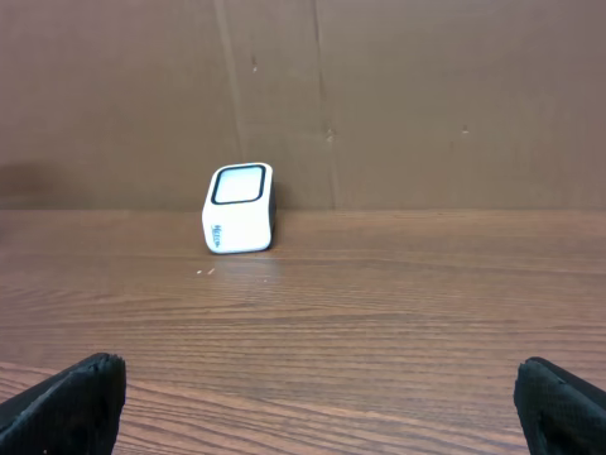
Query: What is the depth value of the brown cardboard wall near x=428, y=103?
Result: Around 21.5 inches.
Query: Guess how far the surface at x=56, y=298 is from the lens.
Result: That's 20.2 inches.
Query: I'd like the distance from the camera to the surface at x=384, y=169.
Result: Depth: 23.9 inches.
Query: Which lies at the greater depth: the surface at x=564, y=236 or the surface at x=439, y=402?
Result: The surface at x=564, y=236.
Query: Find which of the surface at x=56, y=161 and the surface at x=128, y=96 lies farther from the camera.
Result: The surface at x=56, y=161.
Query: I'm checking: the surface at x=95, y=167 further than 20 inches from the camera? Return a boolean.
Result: true
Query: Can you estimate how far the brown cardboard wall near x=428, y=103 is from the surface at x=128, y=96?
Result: Just about 19.1 inches.
